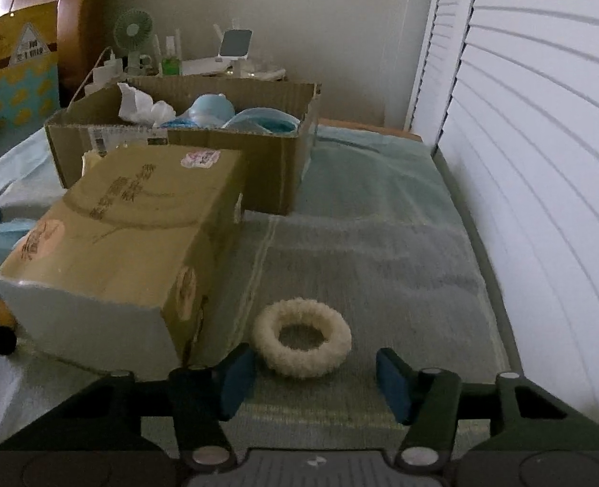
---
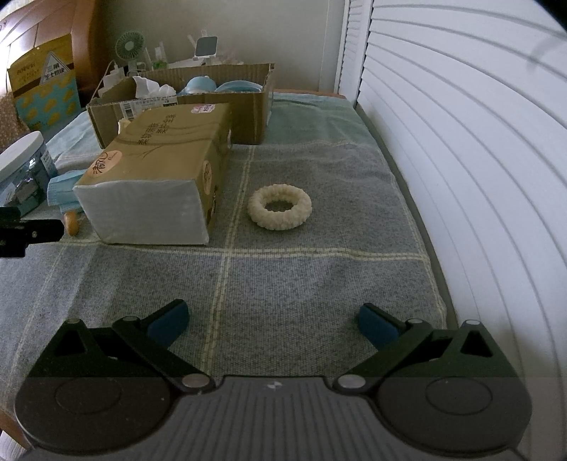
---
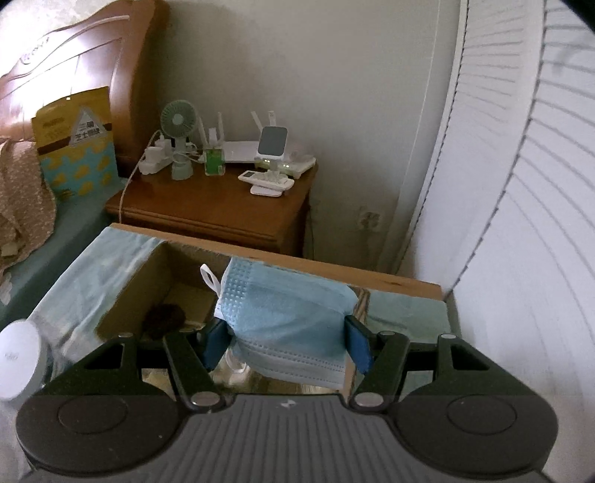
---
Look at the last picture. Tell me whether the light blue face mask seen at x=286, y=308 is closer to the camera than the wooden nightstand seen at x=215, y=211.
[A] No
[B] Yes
[B]

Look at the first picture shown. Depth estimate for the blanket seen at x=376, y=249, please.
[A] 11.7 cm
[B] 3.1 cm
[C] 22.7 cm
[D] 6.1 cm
[C]

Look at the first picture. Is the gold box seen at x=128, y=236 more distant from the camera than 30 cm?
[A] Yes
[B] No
[B]

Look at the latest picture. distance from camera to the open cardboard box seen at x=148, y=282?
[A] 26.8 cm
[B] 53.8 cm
[A]

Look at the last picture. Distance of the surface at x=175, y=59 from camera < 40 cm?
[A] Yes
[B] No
[B]

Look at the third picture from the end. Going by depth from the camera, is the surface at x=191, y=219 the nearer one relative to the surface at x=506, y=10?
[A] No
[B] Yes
[B]

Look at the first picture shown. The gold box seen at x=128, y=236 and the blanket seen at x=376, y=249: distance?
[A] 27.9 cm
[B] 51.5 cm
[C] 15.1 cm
[C]

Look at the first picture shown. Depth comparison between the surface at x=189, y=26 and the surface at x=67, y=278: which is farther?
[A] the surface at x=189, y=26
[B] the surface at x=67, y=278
[A]

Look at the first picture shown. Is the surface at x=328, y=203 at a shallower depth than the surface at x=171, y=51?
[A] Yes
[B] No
[A]

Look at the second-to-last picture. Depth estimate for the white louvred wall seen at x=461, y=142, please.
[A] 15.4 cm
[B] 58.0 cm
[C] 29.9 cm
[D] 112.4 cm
[A]

